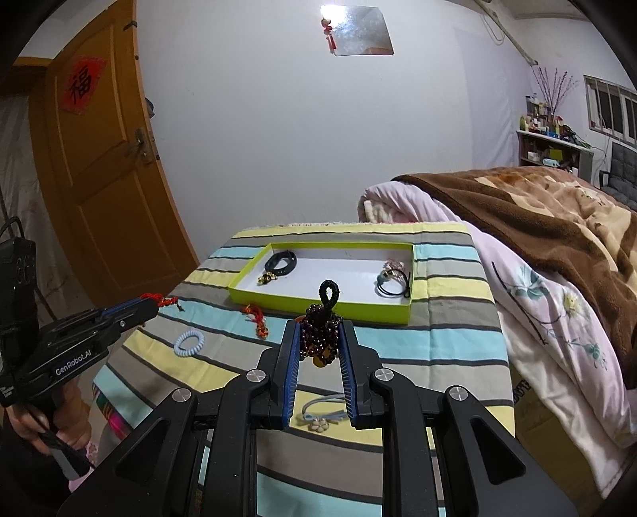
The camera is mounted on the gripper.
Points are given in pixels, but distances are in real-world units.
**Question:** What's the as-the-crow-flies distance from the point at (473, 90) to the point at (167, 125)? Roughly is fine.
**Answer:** 210 cm

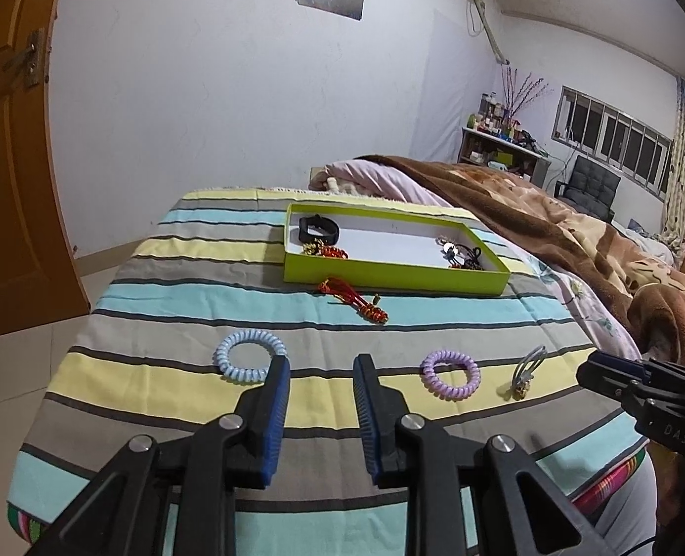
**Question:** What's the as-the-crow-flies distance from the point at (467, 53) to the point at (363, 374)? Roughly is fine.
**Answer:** 267 cm

